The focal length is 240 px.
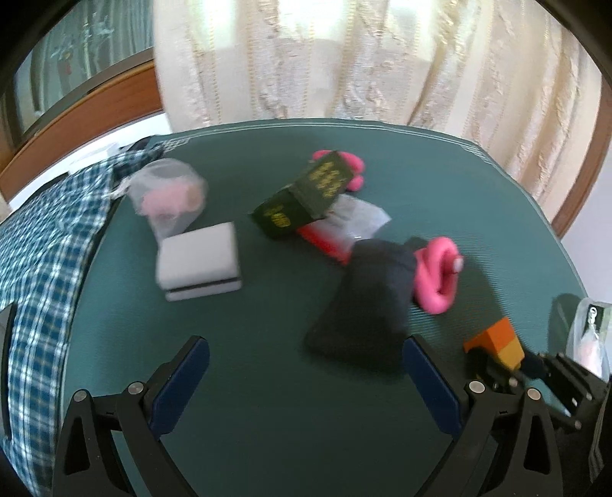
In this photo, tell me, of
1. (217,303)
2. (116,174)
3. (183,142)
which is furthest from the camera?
(183,142)

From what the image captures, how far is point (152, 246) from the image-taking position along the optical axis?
0.661 ft

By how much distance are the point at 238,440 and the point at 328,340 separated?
3.49 inches

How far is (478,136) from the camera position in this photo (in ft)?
1.425

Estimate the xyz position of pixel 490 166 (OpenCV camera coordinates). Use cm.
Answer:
(40.5, -22.2, 37.1)

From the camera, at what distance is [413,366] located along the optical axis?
0.307ft

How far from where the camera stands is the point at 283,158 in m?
0.300

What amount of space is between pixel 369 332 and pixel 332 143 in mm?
307

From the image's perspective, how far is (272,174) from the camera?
27.2cm

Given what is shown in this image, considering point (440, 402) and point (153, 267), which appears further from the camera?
point (153, 267)

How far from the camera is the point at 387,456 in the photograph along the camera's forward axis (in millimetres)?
108

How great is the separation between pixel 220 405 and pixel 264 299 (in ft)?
0.274

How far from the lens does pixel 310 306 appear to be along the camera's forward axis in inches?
6.76

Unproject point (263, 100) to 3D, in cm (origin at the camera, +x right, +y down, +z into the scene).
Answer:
(-8.4, -31.5, 36.3)

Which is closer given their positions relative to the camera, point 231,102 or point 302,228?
point 302,228

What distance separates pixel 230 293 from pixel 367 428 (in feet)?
0.451

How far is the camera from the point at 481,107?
36.7 centimetres

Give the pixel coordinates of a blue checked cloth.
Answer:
[38,245]
